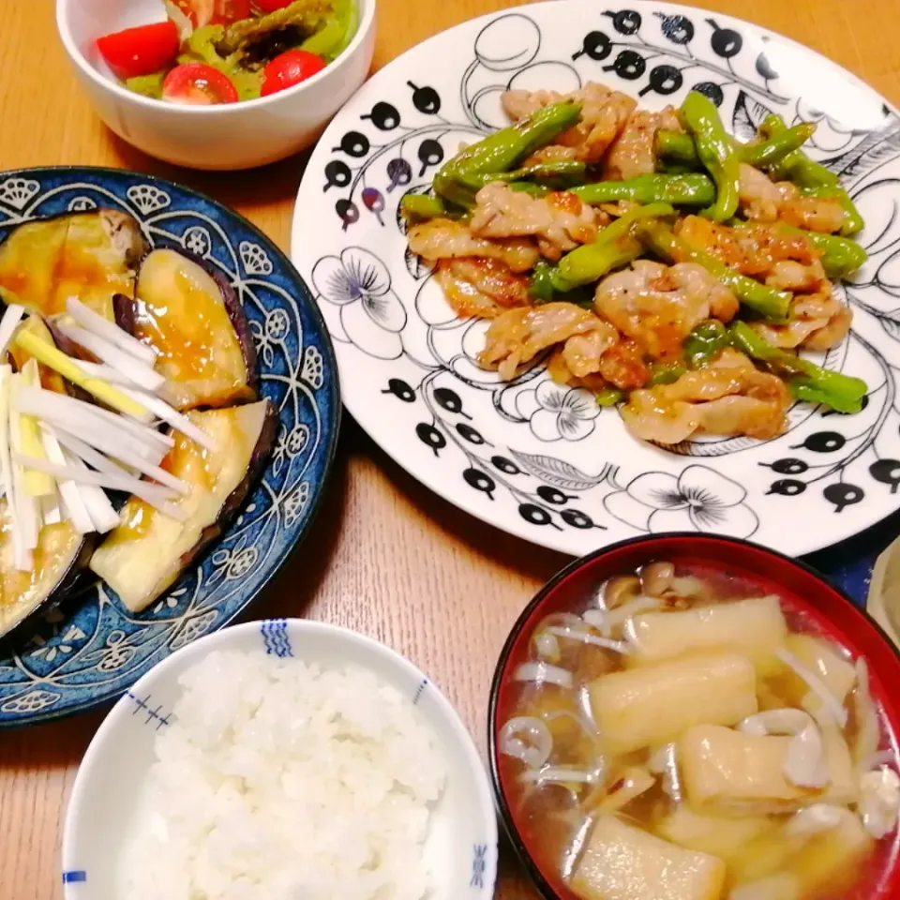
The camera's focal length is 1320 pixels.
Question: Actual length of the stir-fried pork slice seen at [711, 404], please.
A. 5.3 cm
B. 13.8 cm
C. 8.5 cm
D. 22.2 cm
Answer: A.

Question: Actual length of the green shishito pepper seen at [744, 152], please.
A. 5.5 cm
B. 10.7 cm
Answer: A.

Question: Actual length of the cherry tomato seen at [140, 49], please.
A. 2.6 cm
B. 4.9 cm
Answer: A.

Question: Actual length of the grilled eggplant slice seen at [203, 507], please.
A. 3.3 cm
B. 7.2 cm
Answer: B.

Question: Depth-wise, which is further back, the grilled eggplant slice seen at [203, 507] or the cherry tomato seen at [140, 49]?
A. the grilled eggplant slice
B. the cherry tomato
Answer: B.

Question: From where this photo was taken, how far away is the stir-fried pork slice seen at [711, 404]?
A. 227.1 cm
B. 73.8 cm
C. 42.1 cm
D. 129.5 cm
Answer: C.

